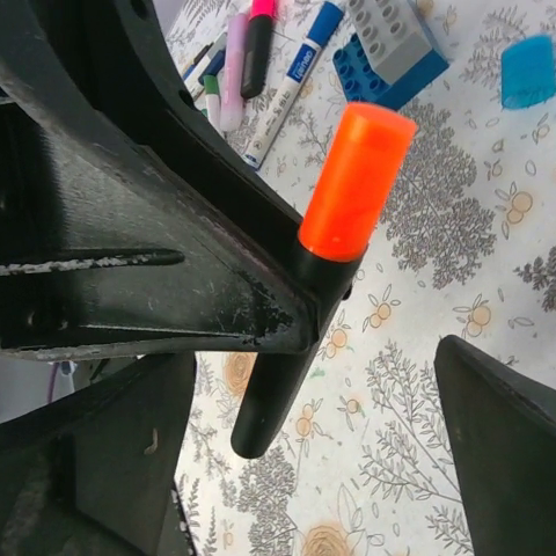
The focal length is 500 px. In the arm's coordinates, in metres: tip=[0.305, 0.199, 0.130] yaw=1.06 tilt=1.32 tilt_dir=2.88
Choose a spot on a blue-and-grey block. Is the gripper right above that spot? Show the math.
Blue-and-grey block: pixel (389, 52)
Spot straight below the gripper: (314, 345)
Error right in the image ≈ -0.022 m (measured parallel to the ground, though from here the point appears right of the landing spot)
Error up in the image ≈ 0.187 m
Image right, in the arm's axes = (cos(yaw), sin(yaw)) = (cos(1.06), sin(1.06)) = (0.489, 0.872)
Image up, in the arm's axes = (-sin(yaw), cos(yaw)) = (-0.872, 0.489)
Move = error right × image right + error up × image up = -0.022 × (0.489, 0.872) + 0.187 × (-0.872, 0.489) = (-0.174, 0.072) m
Goal = tip + move = (0.305, 0.199) + (-0.174, 0.072) = (0.131, 0.271) m
Distance to move = √((-0.174)² + 0.072²) = 0.188 m
Lined up (within 0.02 m)? 0.188 ≥ 0.02, so no
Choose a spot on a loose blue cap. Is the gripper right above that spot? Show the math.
Loose blue cap: pixel (529, 68)
Spot straight below the gripper: (314, 345)
Error right in the image ≈ 0.042 m
Error up in the image ≈ 0.153 m
Image right, in the arm's axes = (cos(yaw), sin(yaw)) = (cos(1.06), sin(1.06)) = (0.489, 0.872)
Image up, in the arm's axes = (-sin(yaw), cos(yaw)) = (-0.872, 0.489)
Move = error right × image right + error up × image up = 0.042 × (0.489, 0.872) + 0.153 × (-0.872, 0.489) = (-0.113, 0.111) m
Goal = tip + move = (0.305, 0.199) + (-0.113, 0.111) = (0.192, 0.310) m
Distance to move = √((-0.113)² + 0.111²) = 0.158 m
Lined up (within 0.02 m)? 0.158 ≥ 0.02, so no
